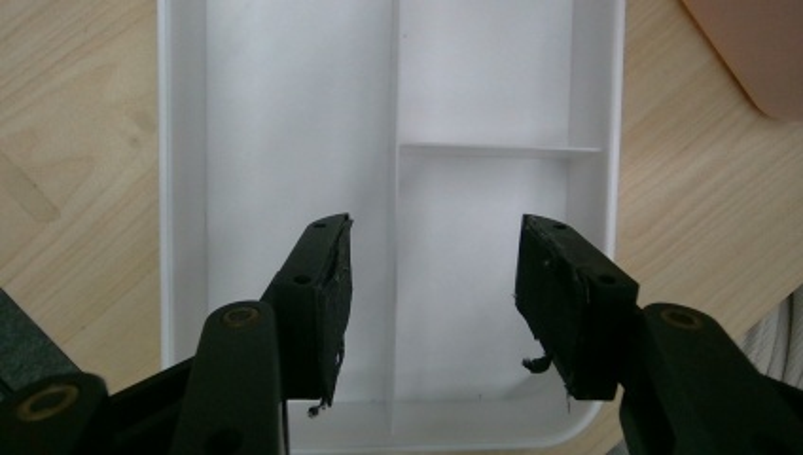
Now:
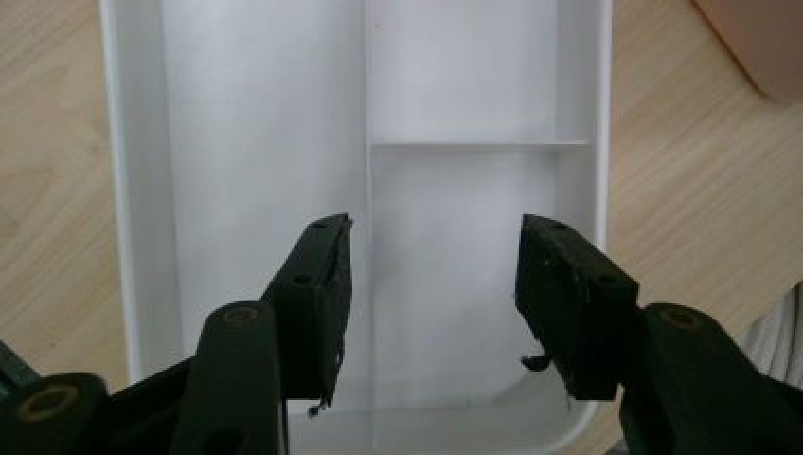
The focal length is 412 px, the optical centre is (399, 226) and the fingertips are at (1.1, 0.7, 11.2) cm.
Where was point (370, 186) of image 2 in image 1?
[398, 184]
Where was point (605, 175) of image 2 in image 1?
[615, 182]
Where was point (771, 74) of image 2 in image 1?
[768, 94]
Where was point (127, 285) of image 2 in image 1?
[166, 267]
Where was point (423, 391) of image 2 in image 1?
[438, 383]
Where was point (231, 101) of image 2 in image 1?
[266, 100]
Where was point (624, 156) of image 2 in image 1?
[631, 165]
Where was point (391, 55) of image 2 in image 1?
[418, 63]
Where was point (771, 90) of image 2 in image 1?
[768, 108]
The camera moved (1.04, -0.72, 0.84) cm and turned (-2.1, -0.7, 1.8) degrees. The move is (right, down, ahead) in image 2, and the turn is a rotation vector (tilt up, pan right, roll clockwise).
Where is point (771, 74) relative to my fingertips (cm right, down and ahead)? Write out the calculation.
In image 1: (768, 94)
Lens distortion: small
With the camera's turn undone = (768, 94) rotated by (2.1, 0.7, -1.8) degrees = (777, 64)
Shift in y = 64 - 74 = -10 px
Pixels from centre = 64 - 226 = -162 px
Depth = (focal length × move down - pixels from centre × move ahead) / shift = (412 × (-0.72) - (-162) × 0.84) / (-10) = (-296.64 - (-136.08)) / (-10) = -160.56 / (-10) = 16.1 cm
Right of the camera ≈ 14.7 cm
Down from the camera ≈ -6.0 cm
Offset = (right, down, depth) - fingertips = (14.7, -6.0, 16.1) - (1.1, 0.7, 11.2) = (13.6, -6.7, 4.9) cm
Between the fingers? no
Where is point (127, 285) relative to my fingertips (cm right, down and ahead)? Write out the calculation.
In image 1: (166, 267)
Lens distortion: small
With the camera's turn undone = (166, 267) rotated by (2.1, 0.7, -1.8) degrees = (174, 259)
Shift in x = 174 - 127 = 47 px
Pixels from centre = 174 - 399 = -225 px
Depth = (focal length × move right - pixels from centre × move ahead) / shift = (412 × 1.04 - (-225) × 0.84) / 47 = (428.48 - (-189)) / 47 = 617.48 / 47 = 13.1 cm
Right of the camera = (x - centre x) × depth / focal length = (127 - 399) × 13.1 / 412 = -8.6 cm
Down from the camera = (y - centre y) × depth / focal length = (285 - 226) × 13.1 / 412 = 1.9 cm
Offset = (right, down, depth) - fingertips = (-8.6, 1.9, 13.1) - (1.1, 0.7, 11.2) = (-9.7, 1.2, 1.9) cm
Between the fingers? no
